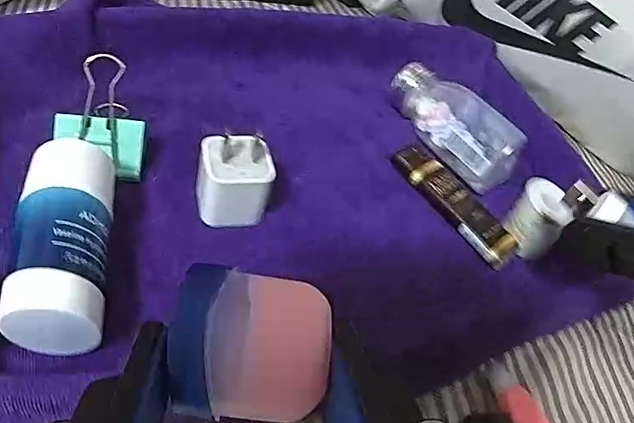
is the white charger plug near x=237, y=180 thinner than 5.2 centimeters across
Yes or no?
yes
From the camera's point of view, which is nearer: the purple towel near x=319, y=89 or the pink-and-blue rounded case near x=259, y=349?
Pretty sure it's the pink-and-blue rounded case.
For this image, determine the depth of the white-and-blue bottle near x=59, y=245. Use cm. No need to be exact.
That's 16 centimeters.
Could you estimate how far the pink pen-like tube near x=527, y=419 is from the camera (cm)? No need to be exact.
Close to 17 centimeters.
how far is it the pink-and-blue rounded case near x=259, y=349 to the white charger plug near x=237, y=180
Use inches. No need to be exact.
They're about 4 inches apart.
